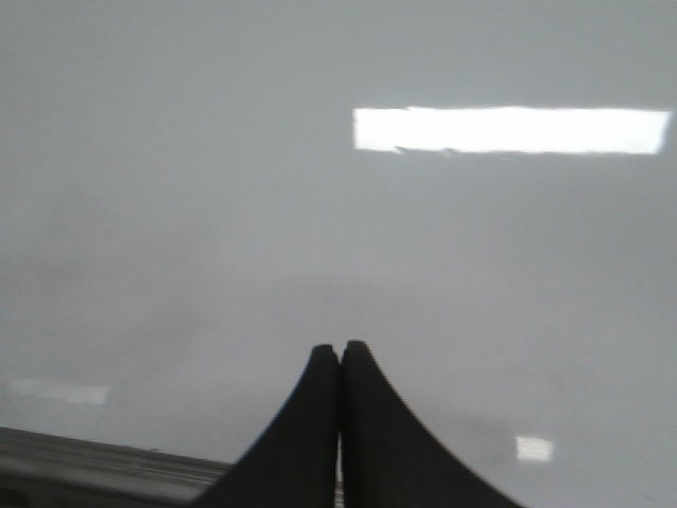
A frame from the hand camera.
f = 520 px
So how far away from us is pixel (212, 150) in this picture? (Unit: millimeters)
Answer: approx. 274 mm
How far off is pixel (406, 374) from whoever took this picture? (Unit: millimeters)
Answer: approx. 234 mm
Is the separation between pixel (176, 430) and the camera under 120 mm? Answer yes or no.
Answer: no
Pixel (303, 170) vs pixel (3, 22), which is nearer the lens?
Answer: pixel (303, 170)
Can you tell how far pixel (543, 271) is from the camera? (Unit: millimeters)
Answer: approx. 236 mm
